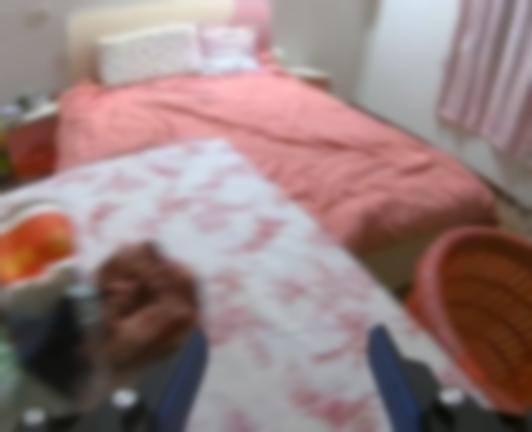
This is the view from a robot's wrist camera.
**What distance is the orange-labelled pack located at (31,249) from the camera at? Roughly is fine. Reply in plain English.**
18 centimetres, roughly.

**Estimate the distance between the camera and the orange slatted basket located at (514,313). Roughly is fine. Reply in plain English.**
Around 35 centimetres.

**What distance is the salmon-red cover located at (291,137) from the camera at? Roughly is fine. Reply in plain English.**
Approximately 117 centimetres.

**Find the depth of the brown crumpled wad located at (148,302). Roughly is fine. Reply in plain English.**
Depth: 19 centimetres.

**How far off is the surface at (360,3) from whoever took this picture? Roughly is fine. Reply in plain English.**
Close to 248 centimetres.

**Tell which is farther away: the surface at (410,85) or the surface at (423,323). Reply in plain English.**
The surface at (410,85) is further.

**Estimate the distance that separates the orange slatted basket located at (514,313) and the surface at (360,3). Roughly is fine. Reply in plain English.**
Just about 305 centimetres.

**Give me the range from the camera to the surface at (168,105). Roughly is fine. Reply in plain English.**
Roughly 142 centimetres from the viewpoint.

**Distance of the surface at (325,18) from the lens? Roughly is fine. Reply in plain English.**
Close to 243 centimetres.

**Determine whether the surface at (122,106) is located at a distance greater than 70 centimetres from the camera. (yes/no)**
Yes.

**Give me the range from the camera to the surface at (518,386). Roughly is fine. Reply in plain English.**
About 31 centimetres from the camera.

